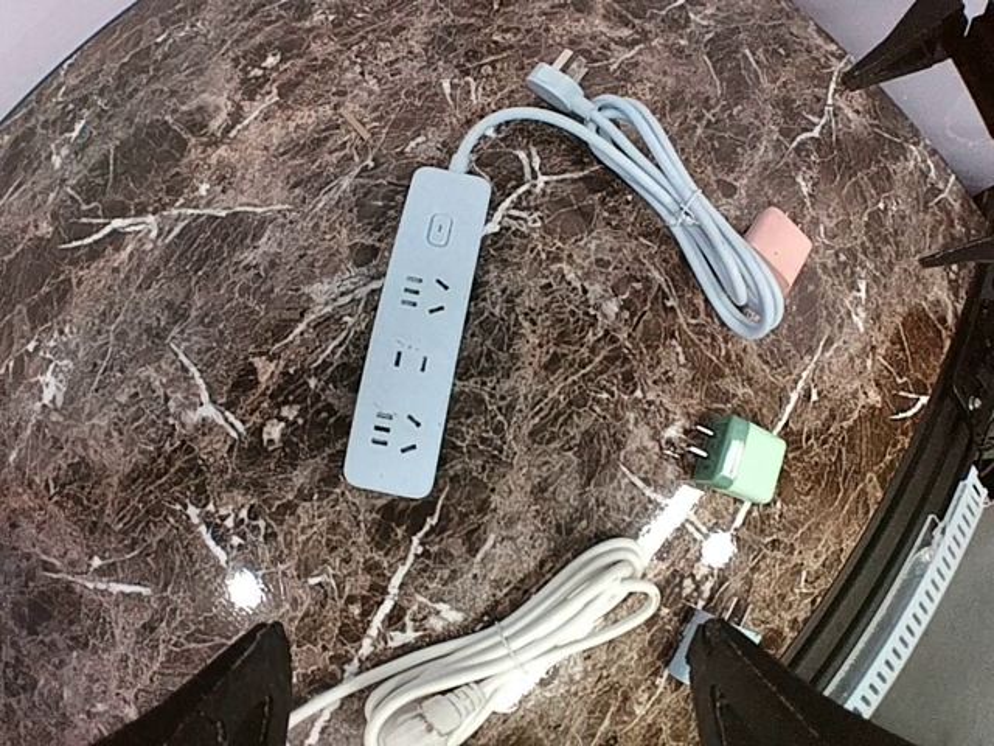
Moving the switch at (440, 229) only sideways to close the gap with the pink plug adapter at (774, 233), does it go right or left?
right
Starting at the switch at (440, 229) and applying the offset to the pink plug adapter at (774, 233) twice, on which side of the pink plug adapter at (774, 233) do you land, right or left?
right
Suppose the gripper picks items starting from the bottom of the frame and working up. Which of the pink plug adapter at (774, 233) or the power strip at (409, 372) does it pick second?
the pink plug adapter
